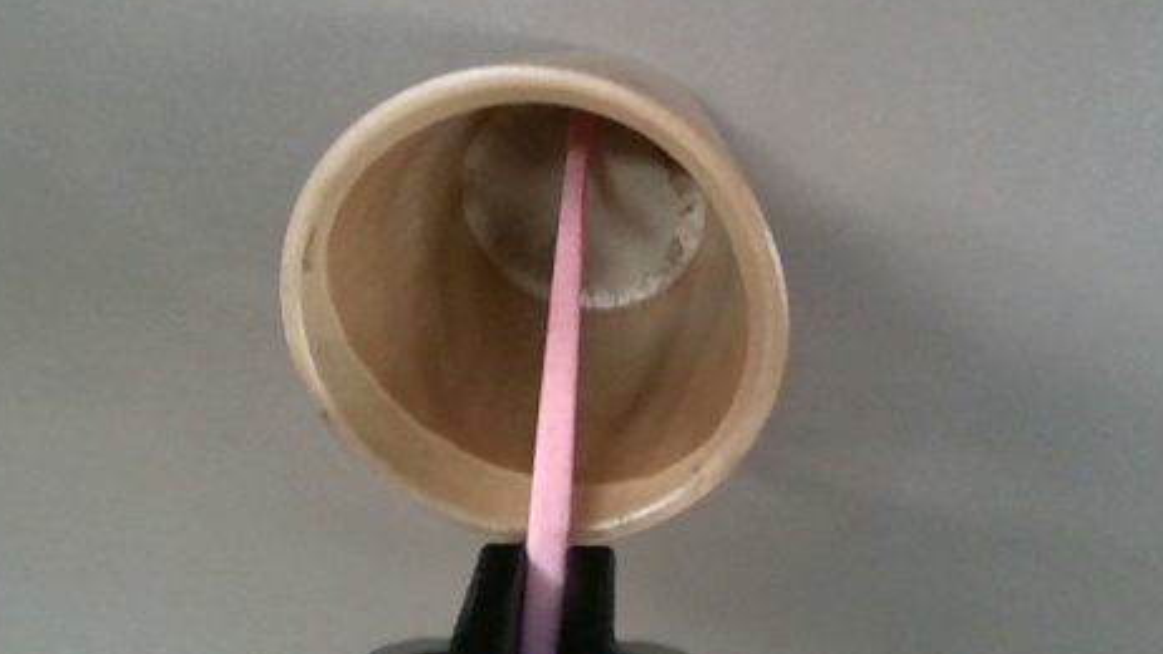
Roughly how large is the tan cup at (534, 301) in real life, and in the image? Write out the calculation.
Physical span: about 7.9 cm
Edge pixels: (426, 84), (647, 525)
Span in pixels = sqrt((647 - 426)^2 + (525 - 84)^2) = 493 px
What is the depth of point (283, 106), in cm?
27.5
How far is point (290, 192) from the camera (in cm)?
28.1
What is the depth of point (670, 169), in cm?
26.0
